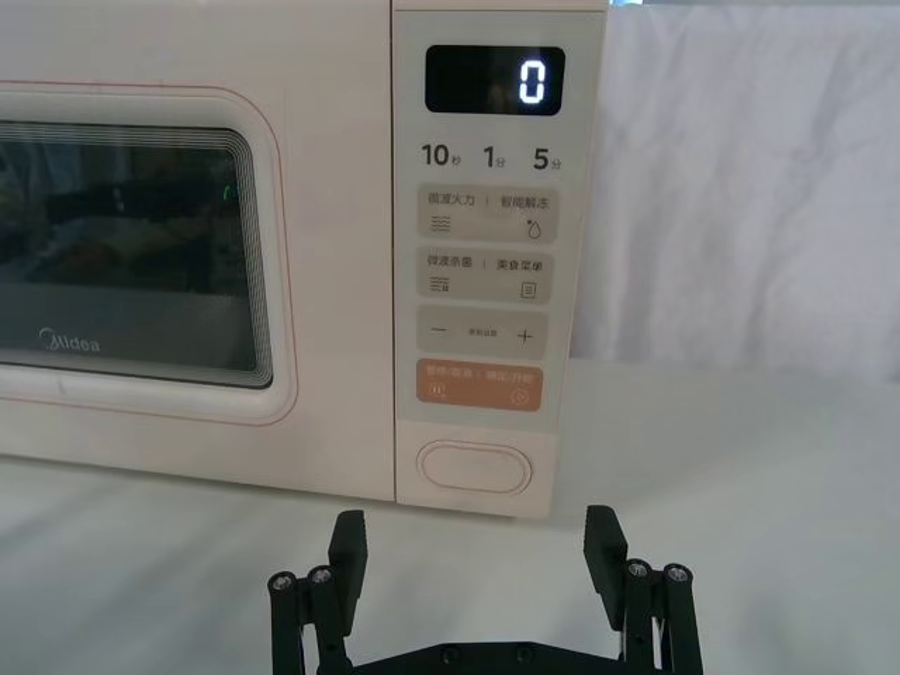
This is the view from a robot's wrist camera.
Input: How far does the oval cream button extend at its longest? Give it in inches. Digits only.
Output: 2.3
Input: What is the real-world size of the orange key strip at its longest? Give it in inches. Digits only.
Output: 2.3
Input: What's the straight distance from the oval cream button at (476, 467) over to the orange key strip at (481, 386)? Give it in inches. Digits only.
Output: 1.8
Input: Give the depth of the orange key strip relative to the camera. Give it in inches. Digits only.
Output: 10.2
